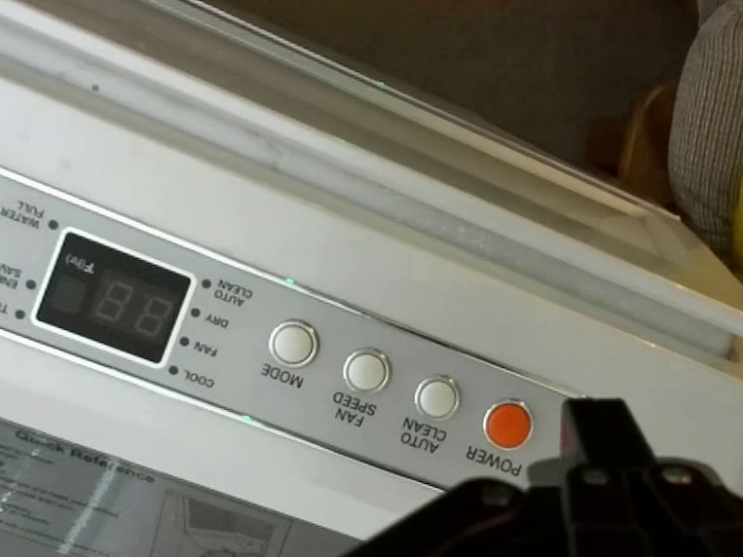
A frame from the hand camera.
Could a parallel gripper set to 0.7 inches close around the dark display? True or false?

false

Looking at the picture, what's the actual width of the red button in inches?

0.7

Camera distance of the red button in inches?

10.0

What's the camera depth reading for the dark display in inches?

9.1

